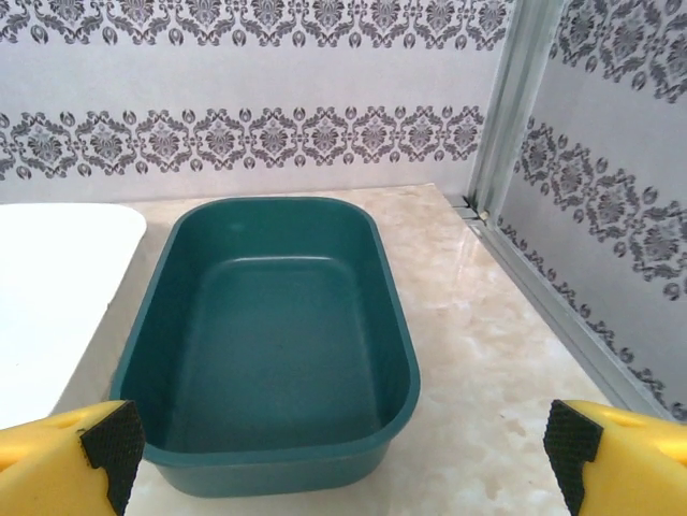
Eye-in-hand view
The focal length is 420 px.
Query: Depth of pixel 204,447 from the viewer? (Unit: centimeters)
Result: 25.7 centimeters.
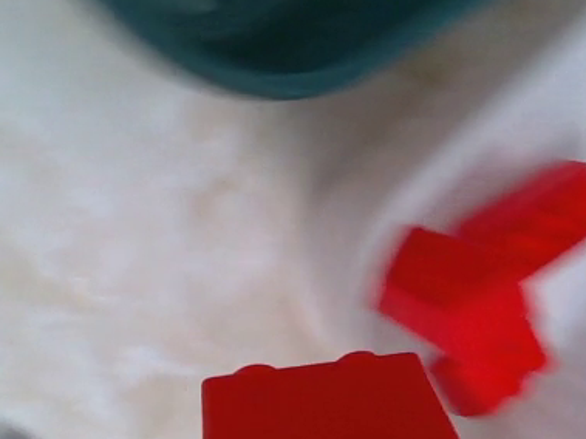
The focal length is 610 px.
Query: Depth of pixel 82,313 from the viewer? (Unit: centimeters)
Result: 19.4 centimeters.
